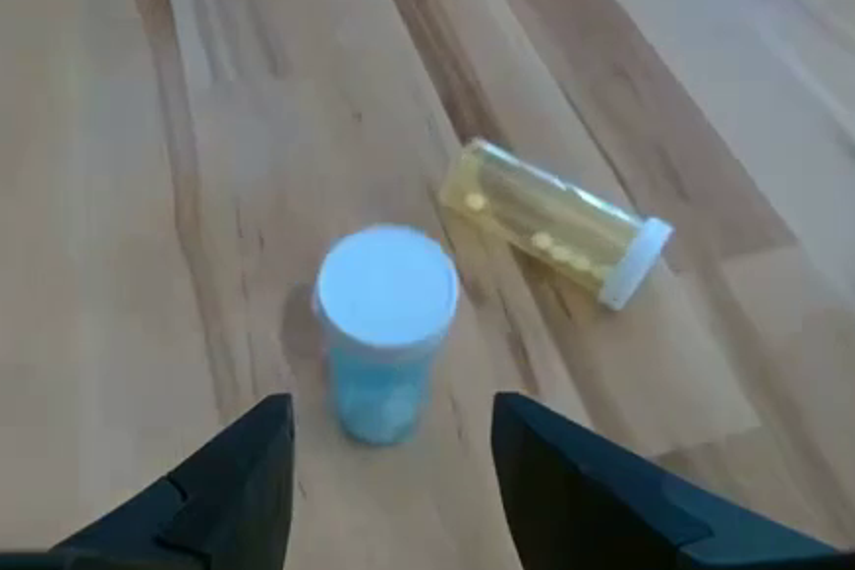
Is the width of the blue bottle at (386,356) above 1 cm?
Yes.
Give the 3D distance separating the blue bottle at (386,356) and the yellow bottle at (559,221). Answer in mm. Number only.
99
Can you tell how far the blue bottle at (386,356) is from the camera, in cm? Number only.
11.2
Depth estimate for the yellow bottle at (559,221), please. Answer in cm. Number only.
18.6
